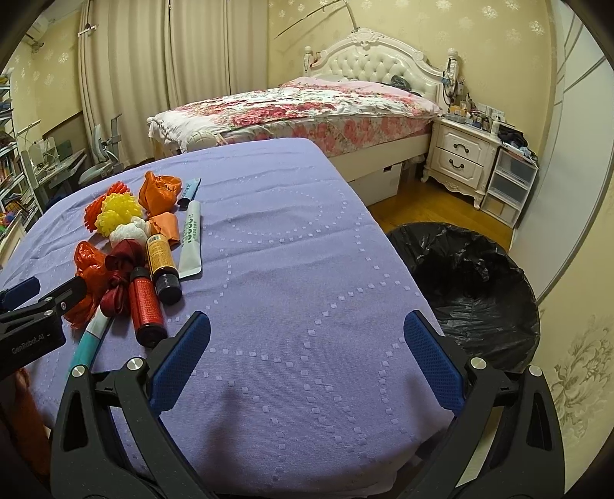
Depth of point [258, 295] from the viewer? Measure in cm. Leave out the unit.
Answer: 16.2
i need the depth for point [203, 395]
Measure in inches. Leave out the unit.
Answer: 4.2
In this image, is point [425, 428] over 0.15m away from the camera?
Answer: no
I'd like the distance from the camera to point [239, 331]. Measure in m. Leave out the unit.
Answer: 0.141
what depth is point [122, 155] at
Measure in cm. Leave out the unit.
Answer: 197.8
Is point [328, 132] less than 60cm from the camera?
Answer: no
